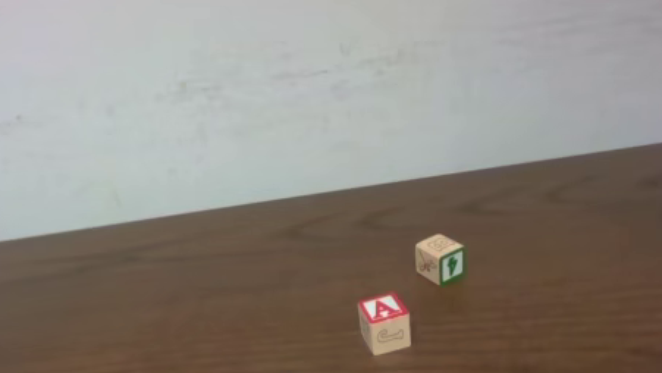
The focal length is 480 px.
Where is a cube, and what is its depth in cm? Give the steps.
Position in the image: (383, 310)
Edges: (378, 296), (392, 350)
Span in the image = √((392 − 378)² + (350 − 296)²) = 56 px
True span ≈ 4.0 cm
Distance from the camera = focal length × true span ÷ span in the image = 480 × 4.0 ÷ 56 = 34.3 cm
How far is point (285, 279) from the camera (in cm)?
45.7
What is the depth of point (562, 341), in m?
0.33
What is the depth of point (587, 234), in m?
0.44
